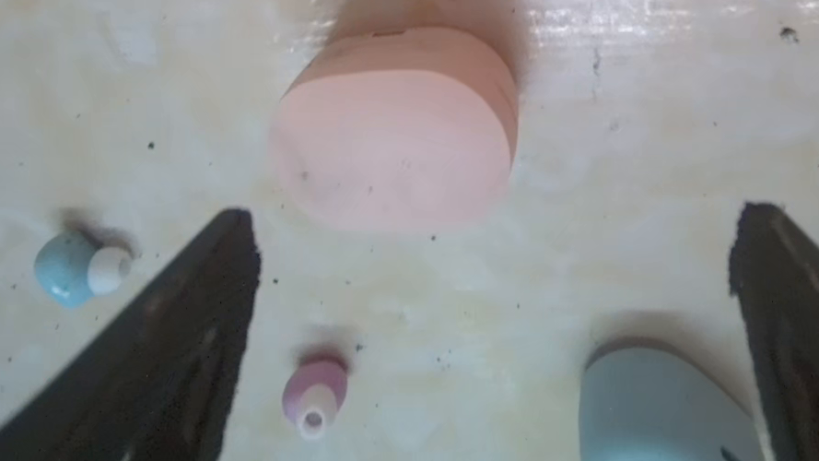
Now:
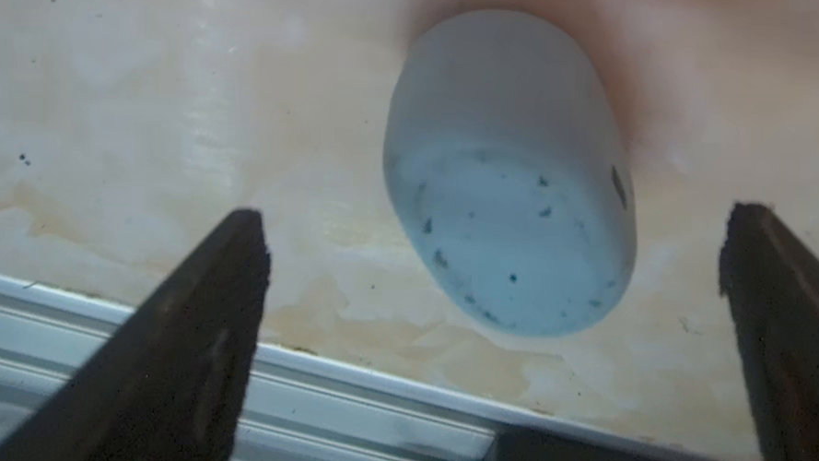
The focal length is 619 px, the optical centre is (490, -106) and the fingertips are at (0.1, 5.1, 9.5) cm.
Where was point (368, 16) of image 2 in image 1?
[550, 369]
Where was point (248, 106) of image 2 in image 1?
[502, 441]
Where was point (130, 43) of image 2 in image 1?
[424, 419]
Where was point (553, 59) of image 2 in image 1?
[666, 375]
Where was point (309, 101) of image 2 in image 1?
[537, 430]
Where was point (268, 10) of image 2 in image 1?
[493, 381]
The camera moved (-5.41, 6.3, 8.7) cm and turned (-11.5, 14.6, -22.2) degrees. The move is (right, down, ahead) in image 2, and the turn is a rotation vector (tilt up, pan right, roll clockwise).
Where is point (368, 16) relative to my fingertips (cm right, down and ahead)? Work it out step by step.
Same point in image 1: (550, 369)
Lens distortion: small, but non-square pixels can throw off triangulation
Estimated depth ~ 12.1 cm
Right of the camera ~ -2.4 cm
Down from the camera ~ 2.2 cm
From the fingertips = (right, down, depth) - fingertips = (-2.4, 2.2, 12.1) - (0.1, 5.1, 9.5) = (-2.5, -2.9, 2.6) cm
Would closing now pinch that exact spot? no
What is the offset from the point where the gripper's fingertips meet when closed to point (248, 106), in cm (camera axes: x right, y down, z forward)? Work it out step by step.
Same point in image 1: (502, 441)
Lens distortion: small, but non-square pixels can throw off triangulation
Estimated depth ~ 13.4 cm
Right of the camera ~ -5.3 cm
Down from the camera ~ 4.3 cm
From the fingertips = (right, down, depth) - fingertips = (-5.3, 4.3, 13.4) - (0.1, 5.1, 9.5) = (-5.4, -0.8, 3.9) cm
Would closing now pinch that exact spot? no
